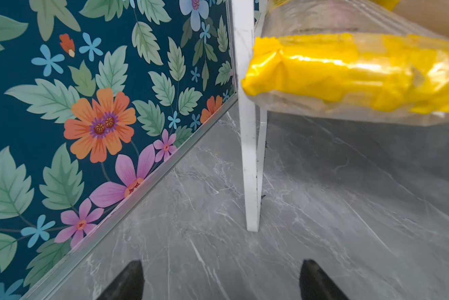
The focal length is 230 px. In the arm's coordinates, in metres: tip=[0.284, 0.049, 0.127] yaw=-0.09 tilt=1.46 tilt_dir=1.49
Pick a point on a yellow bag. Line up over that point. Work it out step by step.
Yellow bag: at (344, 61)
Going straight down, the gripper lands: below the image
Gap right in the image ≈ 0.049 m
Gap up in the image ≈ 0.026 m
Image right, in the arm's axes = (cos(yaw), sin(yaw)) = (cos(-0.09), sin(-0.09)) = (0.996, -0.090)
Image up, in the arm's axes = (-sin(yaw), cos(yaw)) = (0.090, 0.996)
Move = gap right · image right + gap up · image up = 0.049 · (0.996, -0.090) + 0.026 · (0.090, 0.996) = (0.051, 0.021) m
New position = tip + move = (0.284, 0.049) + (0.051, 0.021) = (0.335, 0.070) m
Distance to move = √(0.051² + 0.021²) = 0.055 m
Lined up before the move (within 0.02 m)? 0.055 ≥ 0.02, so no
